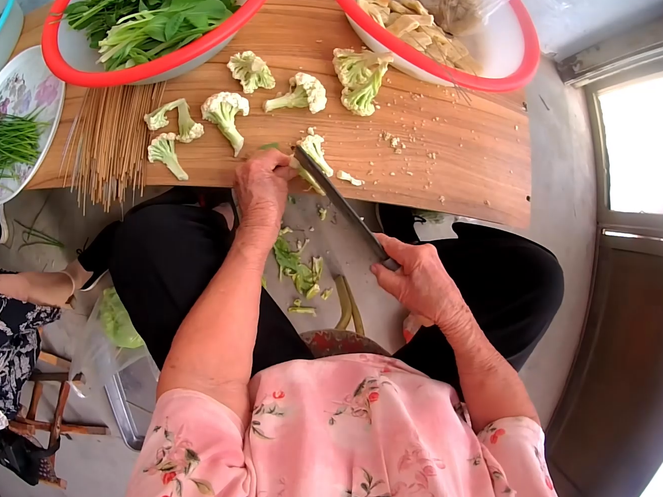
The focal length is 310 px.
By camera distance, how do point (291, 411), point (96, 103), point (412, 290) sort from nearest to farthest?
point (291, 411)
point (412, 290)
point (96, 103)

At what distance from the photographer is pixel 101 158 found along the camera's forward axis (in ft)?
1.239

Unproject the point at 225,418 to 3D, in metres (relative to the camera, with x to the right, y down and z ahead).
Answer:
(-0.083, 0.140, 0.214)

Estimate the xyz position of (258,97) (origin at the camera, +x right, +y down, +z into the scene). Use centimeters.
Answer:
(-10.2, -23.2, 41.9)

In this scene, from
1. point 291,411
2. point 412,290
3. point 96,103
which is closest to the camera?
point 291,411

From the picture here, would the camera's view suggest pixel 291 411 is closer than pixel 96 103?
Yes

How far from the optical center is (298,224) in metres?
0.742

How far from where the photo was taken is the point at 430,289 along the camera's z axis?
31.5cm

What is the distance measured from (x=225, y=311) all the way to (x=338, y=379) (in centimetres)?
14.0

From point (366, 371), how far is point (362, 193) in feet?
0.838

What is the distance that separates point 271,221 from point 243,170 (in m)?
0.073

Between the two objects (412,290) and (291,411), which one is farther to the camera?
(412,290)

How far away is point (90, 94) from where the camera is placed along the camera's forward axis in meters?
0.371

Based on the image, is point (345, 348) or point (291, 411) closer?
point (291, 411)

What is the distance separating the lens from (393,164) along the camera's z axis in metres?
0.455

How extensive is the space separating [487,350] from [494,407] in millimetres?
69

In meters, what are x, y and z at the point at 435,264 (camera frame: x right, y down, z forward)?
(0.113, 0.016, 0.323)

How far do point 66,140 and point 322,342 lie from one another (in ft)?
1.920

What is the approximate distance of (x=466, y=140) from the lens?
1.544 feet

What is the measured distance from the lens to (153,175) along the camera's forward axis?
40.4cm

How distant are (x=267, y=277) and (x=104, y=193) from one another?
43.4cm

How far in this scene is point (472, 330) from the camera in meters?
0.307

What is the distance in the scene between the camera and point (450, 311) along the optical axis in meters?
0.308
